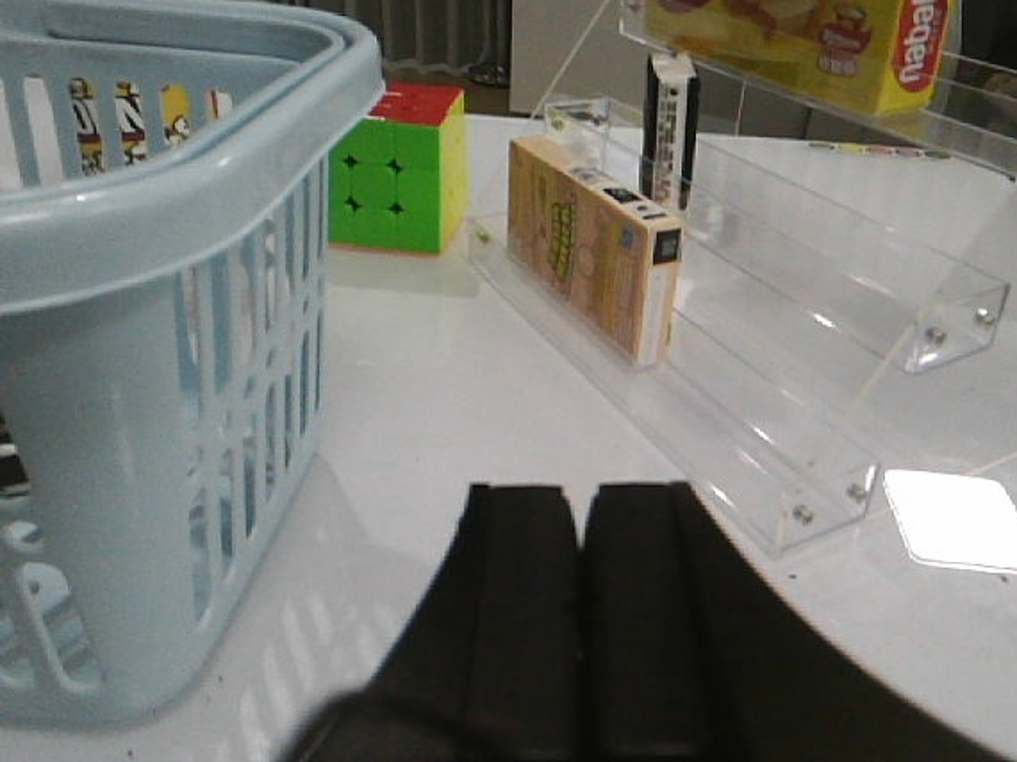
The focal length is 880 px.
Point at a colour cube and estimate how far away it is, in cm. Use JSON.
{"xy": [398, 168], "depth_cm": 56.8}
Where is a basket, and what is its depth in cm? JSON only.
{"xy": [116, 539], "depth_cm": 23.8}
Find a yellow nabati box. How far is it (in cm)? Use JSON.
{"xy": [826, 2], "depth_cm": 42.5}
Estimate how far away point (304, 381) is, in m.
0.360
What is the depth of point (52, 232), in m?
0.171
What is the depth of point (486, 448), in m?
0.419
